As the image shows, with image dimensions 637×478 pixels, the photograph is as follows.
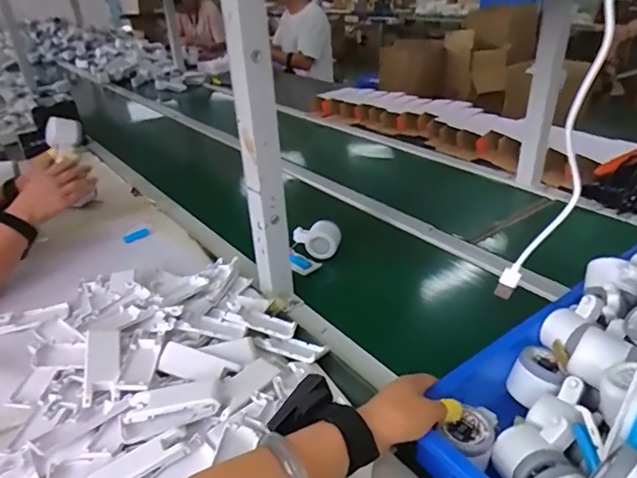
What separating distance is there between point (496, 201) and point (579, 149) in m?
0.215

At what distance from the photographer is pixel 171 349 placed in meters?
0.609

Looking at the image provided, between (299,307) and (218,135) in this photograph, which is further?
(218,135)

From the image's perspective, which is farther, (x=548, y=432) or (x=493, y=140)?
(x=493, y=140)

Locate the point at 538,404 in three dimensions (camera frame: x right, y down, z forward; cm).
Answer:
(22.8, 17.2, 49.9)

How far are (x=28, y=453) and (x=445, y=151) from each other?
1.183 metres

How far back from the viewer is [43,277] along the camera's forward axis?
33.28 inches

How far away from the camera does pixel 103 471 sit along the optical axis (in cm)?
47.6

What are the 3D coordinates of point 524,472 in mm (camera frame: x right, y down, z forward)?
(184, 208, 430)

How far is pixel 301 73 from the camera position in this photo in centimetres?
274.0

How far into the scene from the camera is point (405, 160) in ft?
5.954

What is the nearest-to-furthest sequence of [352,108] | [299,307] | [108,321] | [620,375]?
[620,375] → [108,321] → [299,307] → [352,108]

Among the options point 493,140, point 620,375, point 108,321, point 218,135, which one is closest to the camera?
point 620,375

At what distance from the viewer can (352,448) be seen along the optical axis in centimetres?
41.8

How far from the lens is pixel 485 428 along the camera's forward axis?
1.569ft

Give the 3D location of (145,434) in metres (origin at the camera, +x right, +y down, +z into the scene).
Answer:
(-0.182, 0.205, 0.508)

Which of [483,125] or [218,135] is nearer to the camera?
[483,125]

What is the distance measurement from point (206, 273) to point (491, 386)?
17.81 inches

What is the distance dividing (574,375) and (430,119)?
109.7cm

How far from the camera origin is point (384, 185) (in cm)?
191.2

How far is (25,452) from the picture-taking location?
49.2 centimetres

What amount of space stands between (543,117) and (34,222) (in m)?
1.030

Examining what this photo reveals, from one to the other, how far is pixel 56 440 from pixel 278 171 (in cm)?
41.4
